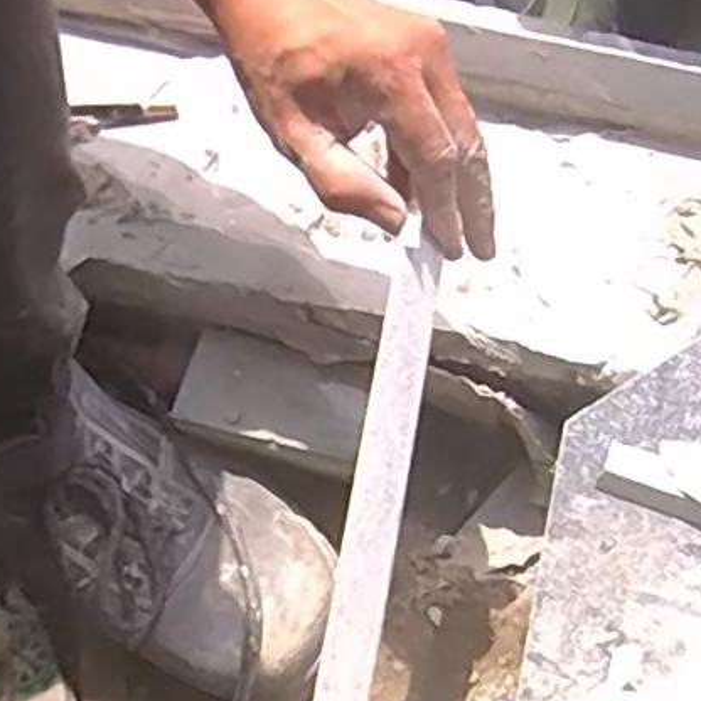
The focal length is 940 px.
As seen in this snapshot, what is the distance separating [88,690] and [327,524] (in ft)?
0.52

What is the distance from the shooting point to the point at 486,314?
48.6 cm

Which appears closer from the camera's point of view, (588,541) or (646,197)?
(588,541)

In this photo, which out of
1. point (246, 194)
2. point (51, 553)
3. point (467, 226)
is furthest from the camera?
point (246, 194)

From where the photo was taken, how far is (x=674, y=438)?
0.42 metres

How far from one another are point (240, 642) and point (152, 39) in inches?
13.29

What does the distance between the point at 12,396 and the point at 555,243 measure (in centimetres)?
27.5

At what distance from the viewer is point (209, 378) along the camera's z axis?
521 mm

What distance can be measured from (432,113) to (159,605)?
0.29m

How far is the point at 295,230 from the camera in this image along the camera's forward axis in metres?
0.51

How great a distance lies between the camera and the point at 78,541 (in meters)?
0.48

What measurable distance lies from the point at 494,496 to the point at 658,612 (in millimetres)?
159

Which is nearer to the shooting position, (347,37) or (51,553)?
(347,37)

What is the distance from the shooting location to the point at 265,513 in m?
0.52

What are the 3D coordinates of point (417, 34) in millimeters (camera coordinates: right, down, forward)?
(26, -120, 352)

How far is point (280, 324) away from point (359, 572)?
0.20 meters

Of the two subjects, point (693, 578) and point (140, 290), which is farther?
point (140, 290)

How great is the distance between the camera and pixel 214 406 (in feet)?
1.70

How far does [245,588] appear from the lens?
1.588ft

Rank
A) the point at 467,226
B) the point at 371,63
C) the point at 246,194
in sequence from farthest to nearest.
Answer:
the point at 246,194, the point at 467,226, the point at 371,63

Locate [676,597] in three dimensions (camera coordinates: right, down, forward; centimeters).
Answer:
(14.2, 10.8, 39.5)

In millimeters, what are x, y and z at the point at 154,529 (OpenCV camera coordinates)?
(-97, 91, 496)

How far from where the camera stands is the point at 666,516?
1.334 ft
